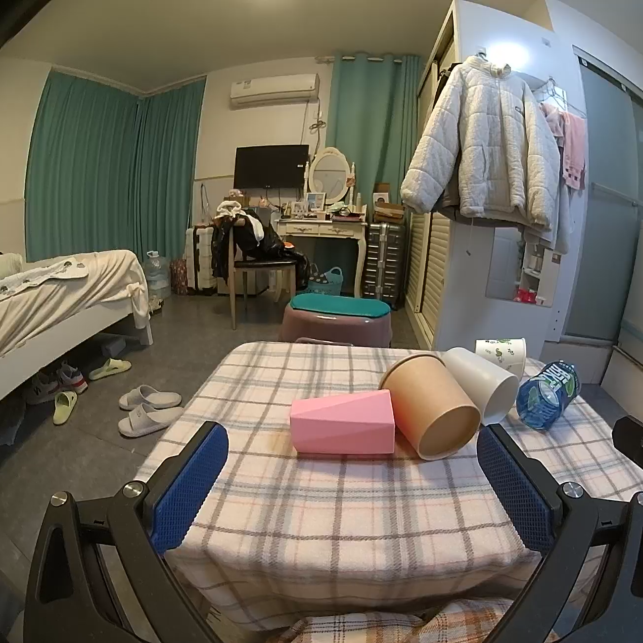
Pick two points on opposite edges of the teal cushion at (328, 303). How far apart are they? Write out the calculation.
Real span ≈ 30.9 cm
Edge pixels: (291, 300), (390, 310)
Span in pixels = √((390 - 291)² + (310 - 300)²) = 100 px
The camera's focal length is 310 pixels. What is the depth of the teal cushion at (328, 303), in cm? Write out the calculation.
Distance = focal length × real span / span in pixels = 310 × 30.9 / 100 = 95.8 cm
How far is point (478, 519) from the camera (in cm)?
21.4
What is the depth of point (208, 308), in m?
2.269
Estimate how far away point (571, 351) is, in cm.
140.5
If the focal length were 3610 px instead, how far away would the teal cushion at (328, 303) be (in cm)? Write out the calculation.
Distance = focal length × real span / span in pixels = 3610 × 30.9 / 100 = 1115.5 cm
